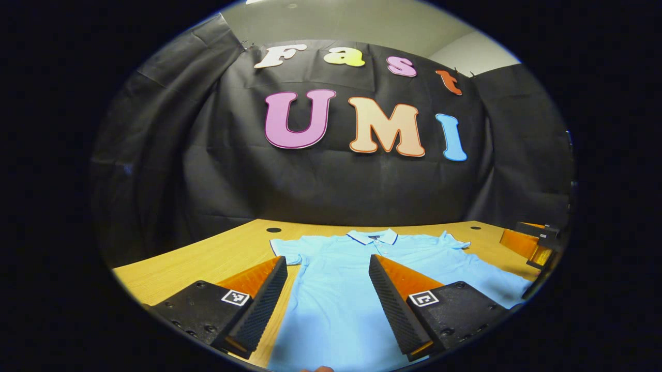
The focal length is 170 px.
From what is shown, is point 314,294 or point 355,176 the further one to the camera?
point 355,176

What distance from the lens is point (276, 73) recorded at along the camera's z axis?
653mm

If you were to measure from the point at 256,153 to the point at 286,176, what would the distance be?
0.193m

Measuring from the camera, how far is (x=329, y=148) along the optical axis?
0.663m

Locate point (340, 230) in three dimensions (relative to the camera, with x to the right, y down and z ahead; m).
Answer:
(0.036, 0.182, 0.613)

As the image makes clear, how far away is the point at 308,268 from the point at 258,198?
1.736ft

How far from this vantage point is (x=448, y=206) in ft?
2.154

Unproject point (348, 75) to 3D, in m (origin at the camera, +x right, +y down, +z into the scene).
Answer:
(0.091, -0.648, 0.648)

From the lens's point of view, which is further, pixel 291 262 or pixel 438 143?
pixel 438 143

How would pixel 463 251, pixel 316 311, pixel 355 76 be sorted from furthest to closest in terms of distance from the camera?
pixel 355 76 → pixel 463 251 → pixel 316 311

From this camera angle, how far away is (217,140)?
68.2 cm

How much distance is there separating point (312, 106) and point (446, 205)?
0.812 m

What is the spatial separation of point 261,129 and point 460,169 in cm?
99.9

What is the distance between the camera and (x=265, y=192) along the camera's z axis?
69.6 cm

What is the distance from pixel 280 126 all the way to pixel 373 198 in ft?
1.767

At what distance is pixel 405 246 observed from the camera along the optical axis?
37.9 cm

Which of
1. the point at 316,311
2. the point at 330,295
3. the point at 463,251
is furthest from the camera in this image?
the point at 463,251

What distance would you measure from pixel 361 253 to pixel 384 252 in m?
0.053

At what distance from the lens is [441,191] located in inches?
25.78

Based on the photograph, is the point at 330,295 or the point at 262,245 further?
the point at 262,245

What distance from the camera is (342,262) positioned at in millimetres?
307

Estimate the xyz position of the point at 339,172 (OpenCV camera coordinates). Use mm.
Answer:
(34, -76, 671)

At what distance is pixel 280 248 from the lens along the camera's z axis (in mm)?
354
